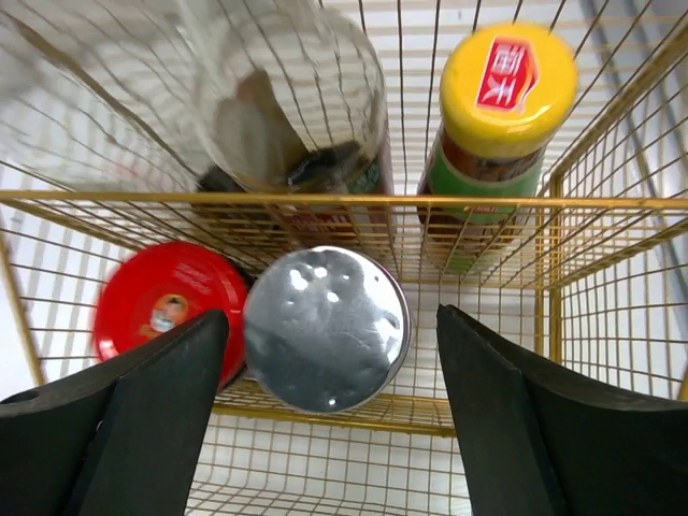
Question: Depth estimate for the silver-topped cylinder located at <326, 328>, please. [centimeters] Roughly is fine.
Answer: 14 cm.

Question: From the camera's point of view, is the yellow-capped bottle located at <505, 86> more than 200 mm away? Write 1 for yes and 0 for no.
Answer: 0

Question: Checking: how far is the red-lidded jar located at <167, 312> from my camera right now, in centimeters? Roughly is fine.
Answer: 17 cm.

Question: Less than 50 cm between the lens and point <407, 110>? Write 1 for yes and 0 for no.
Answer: 1

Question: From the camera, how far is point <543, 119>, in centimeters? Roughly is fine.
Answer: 10 cm.

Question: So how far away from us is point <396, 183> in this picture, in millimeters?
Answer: 333 mm.

